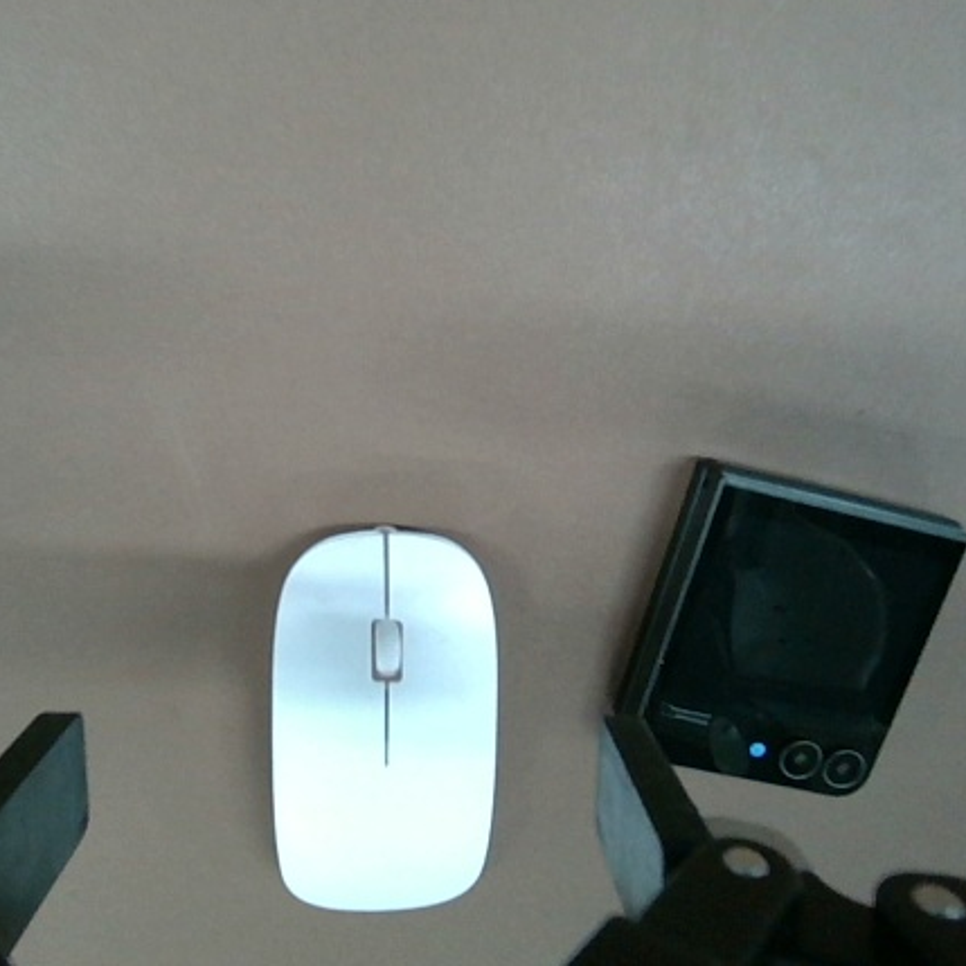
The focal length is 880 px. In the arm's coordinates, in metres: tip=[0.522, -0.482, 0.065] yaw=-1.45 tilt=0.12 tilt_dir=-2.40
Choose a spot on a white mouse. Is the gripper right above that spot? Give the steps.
White mouse: pixel (383, 714)
Going straight down, the gripper lands at: (340, 650)
Gap right in the picture ≈ 0.011 m
Gap up in the picture ≈ -0.016 m
Picture right, in the arm's axes = (cos(yaw), sin(yaw)) = (cos(-1.45), sin(-1.45)) = (0.121, -0.993)
Picture up, in the arm's axes = (-sin(yaw), cos(yaw)) = (0.993, 0.121)
Move = gap right × picture right + gap up × picture up = 0.011 × (0.121, -0.993) + (-0.016) × (0.993, 0.121) = (-0.015, -0.013) m
New position = tip + move = (0.522, -0.482) + (-0.015, -0.013) = (0.507, -0.495) m
Length of the move = √((-0.015)² + (-0.013)²) = 0.01985 m
Lined up (within 0.02 m)? 0.01985 < 0.02, so yes
